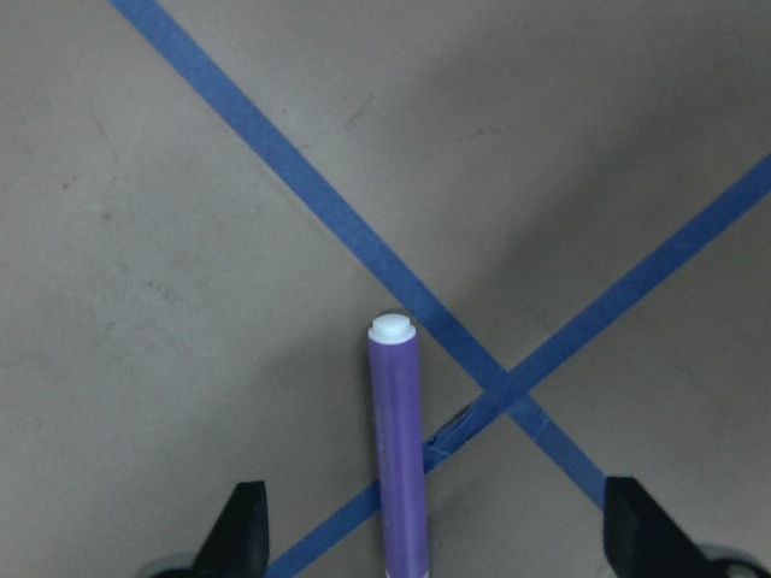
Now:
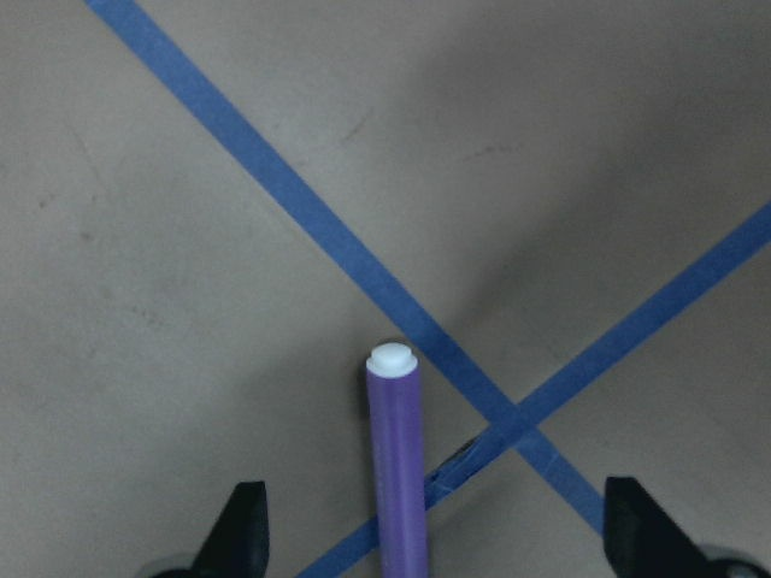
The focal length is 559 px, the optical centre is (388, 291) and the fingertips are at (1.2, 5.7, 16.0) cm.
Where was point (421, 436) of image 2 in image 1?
[419, 403]
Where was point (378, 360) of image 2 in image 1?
[379, 329]
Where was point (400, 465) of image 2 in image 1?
[400, 433]
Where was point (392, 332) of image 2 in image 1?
[391, 304]
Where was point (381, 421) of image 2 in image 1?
[382, 387]
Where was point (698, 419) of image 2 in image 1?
[678, 385]
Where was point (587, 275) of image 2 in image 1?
[573, 248]
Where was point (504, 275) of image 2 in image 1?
[496, 249]
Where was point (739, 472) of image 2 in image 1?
[718, 436]
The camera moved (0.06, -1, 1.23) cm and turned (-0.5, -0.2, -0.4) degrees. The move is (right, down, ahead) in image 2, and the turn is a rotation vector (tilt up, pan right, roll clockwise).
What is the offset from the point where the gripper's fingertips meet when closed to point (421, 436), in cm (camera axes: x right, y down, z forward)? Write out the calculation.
In image 1: (419, 403)
Lens distortion: small
Corrected for the turn = (419, 403) rotated by (0.5, 0.2, 0.4) degrees = (420, 398)
Parallax in y = 398 − 436 = -38 px
Pixels from centre = 398 − 291 = 107 px
Depth = (focal length × move down − pixels from centre × move ahead) ÷ parallax = (559 × (-1) − 107 × 1.23) ÷ (-38) = (-559 − 131.61) ÷ (-38) = -690.61 ÷ (-38) = 18.2 cm
Right of the camera = (x − centre x) × depth ÷ focal length = (421 − 388) × 18.2 ÷ 559 = 1.1 cm
Down from the camera = (y − centre y) × depth ÷ focal length = (436 − 291) × 18.2 ÷ 559 = 4.7 cm
From the fingertips = (right, down, depth) − fingertips = (1.1, 4.7, 18.2) − (1.2, 5.7, 16.0) = (-0.1, -1.0, 2.2) cm
Is that point where the fingertips would close? no
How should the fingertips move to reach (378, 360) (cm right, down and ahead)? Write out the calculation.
In image 1: (379, 329)
Lens distortion: small
Corrected for the turn = (379, 329) rotated by (0.5, 0.2, 0.4) degrees = (381, 324)
Parallax in y = 324 − 360 = -36 px
Pixels from centre = 324 − 291 = 33 px
Depth = (focal length × move down − pixels from centre × move ahead) ÷ parallax = (559 × (-1) − 33 × 1.23) ÷ (-36) = (-559 − 40.59) ÷ (-36) = -599.59 ÷ (-36) = 16.7 cm
Right of the camera = (x − centre x) × depth ÷ focal length = (378 − 388) × 16.7 ÷ 559 = -0.3 cm
Down from the camera = (y − centre y) × depth ÷ focal length = (360 − 291) × 16.7 ÷ 559 = 2.1 cm
From the fingertips = (right, down, depth) − fingertips = (-0.3, 2.1, 16.7) − (1.2, 5.7, 16.0) = (-1.5, -3.6, 0.7) cm
Is that point where the fingertips would close? no
